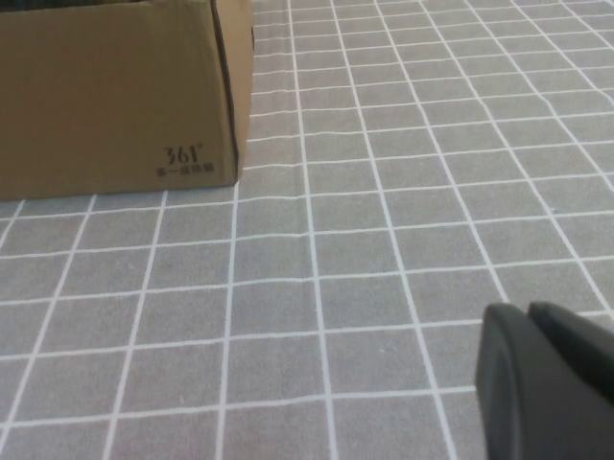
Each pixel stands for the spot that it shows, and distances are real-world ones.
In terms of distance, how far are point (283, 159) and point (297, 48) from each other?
7.88 inches

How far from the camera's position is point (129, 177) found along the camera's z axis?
1.261 feet

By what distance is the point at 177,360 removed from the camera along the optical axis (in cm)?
28.1

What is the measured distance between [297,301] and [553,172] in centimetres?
20.1

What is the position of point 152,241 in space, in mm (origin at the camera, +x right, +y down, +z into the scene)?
(-90, 3, 352)

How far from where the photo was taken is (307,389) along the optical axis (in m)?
0.263

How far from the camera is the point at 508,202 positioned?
14.27 inches

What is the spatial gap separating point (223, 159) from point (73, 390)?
17.1 cm

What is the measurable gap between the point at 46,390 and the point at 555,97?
41.6cm

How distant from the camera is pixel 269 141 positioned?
0.434 metres

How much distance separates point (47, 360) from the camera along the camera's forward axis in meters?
0.286

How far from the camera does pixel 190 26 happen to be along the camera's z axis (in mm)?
317

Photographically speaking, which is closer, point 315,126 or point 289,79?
point 315,126

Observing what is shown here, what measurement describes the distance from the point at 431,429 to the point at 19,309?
22.2 cm

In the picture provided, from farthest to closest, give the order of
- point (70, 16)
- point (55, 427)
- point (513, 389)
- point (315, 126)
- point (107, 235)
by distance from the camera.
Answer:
1. point (315, 126)
2. point (107, 235)
3. point (70, 16)
4. point (55, 427)
5. point (513, 389)

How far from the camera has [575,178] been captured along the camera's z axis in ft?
1.240

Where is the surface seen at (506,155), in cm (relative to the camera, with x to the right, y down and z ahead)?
(14.3, -5.6, 40.3)

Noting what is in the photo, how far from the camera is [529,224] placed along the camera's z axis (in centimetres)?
34.5

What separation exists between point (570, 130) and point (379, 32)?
23.9 centimetres

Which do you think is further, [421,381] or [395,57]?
[395,57]

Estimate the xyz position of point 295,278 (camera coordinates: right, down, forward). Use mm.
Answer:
(-2, 23, 320)

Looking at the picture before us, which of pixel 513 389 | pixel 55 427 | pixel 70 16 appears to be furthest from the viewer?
pixel 70 16
